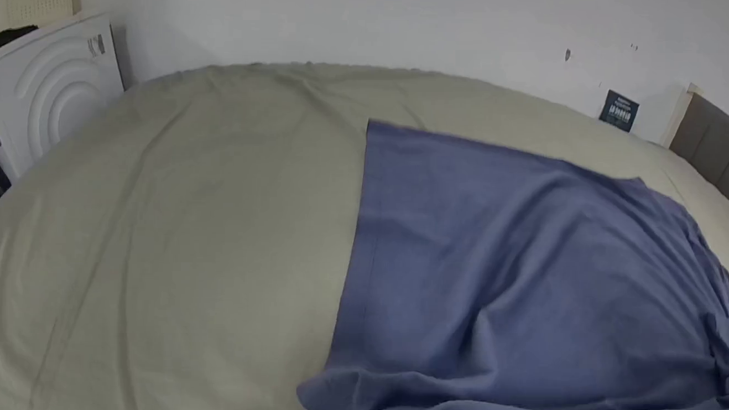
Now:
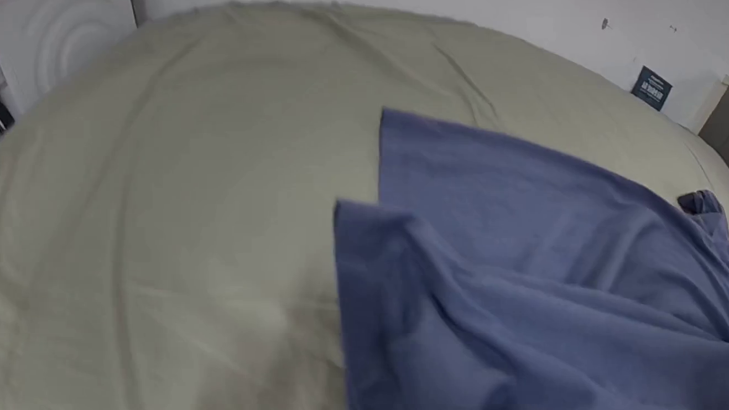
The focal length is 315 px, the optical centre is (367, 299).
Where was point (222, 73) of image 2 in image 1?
[204, 151]
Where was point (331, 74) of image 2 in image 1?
[306, 149]
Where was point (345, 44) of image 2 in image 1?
[319, 113]
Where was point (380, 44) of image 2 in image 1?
[351, 110]
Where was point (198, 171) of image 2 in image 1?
[189, 258]
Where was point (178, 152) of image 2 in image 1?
[169, 239]
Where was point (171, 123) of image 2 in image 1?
[160, 206]
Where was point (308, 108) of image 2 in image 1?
[286, 189]
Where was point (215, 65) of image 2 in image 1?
[198, 142]
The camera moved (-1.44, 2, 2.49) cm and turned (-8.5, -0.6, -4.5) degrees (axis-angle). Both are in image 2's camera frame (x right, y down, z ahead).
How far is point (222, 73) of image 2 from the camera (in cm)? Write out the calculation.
Same point in image 1: (204, 151)
Lens distortion: too large to triangulate
Estimated depth ≈ 32.1 cm
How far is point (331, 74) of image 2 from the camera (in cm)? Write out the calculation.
Same point in image 1: (306, 149)
Lens distortion: too large to triangulate
Estimated depth ≈ 32.1 cm
